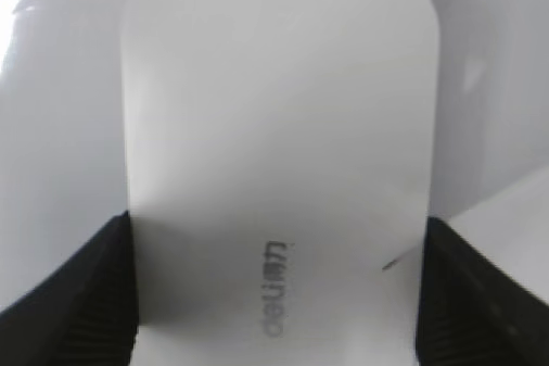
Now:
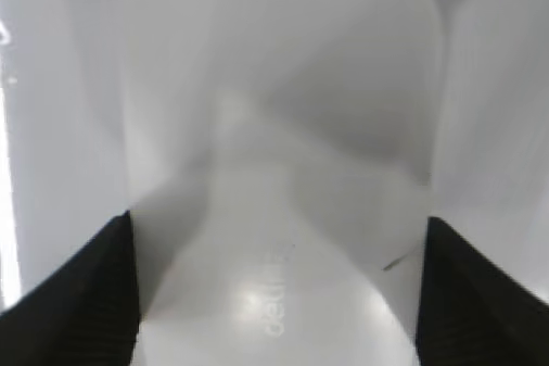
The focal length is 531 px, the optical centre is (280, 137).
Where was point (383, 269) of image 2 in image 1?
moved
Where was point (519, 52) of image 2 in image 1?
out of view
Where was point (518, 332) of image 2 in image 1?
on the gripper
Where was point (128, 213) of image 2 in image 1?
on the gripper
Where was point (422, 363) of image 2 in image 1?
on the gripper
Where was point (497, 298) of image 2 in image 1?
on the gripper
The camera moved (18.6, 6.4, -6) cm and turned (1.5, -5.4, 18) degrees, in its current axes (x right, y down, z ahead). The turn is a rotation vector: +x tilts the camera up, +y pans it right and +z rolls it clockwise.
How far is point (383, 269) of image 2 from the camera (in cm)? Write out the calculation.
In image 1: it moved, so can't triangulate
Depth: about 11.4 cm
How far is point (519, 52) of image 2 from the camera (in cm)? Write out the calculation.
In image 1: out of view, so can't triangulate
Depth: about 17.5 cm
